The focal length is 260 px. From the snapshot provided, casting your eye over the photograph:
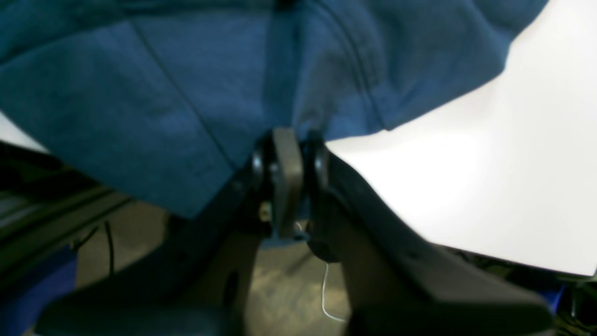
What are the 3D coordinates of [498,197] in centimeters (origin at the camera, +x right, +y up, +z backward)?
(10.2, -1.5, -12.9)

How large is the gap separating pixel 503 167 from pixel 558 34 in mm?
63

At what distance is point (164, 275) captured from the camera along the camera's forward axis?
0.05 metres

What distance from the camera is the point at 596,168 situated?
5.12 inches

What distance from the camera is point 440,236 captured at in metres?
0.13

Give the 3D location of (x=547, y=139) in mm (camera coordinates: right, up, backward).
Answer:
(121, 14, -123)

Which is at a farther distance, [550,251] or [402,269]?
[550,251]

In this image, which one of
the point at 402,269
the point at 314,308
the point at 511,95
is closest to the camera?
the point at 402,269

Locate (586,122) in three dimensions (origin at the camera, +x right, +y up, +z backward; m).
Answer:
(0.141, 0.022, -0.123)

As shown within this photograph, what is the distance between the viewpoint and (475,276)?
5.2cm

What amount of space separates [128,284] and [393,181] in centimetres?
10.8

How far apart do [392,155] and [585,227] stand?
4.89 inches

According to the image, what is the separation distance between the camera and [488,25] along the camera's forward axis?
0.357ft

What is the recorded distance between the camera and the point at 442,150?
120mm

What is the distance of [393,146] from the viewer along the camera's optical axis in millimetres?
119

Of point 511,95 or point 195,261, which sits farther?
point 511,95

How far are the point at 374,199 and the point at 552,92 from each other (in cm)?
11.5

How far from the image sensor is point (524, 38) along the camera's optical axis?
11.4 cm

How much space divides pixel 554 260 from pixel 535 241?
0.069ft

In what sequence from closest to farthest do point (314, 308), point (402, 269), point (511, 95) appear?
point (402, 269), point (511, 95), point (314, 308)

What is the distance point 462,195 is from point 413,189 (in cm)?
2.7

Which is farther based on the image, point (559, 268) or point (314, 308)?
point (314, 308)

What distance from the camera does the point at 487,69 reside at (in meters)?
0.11
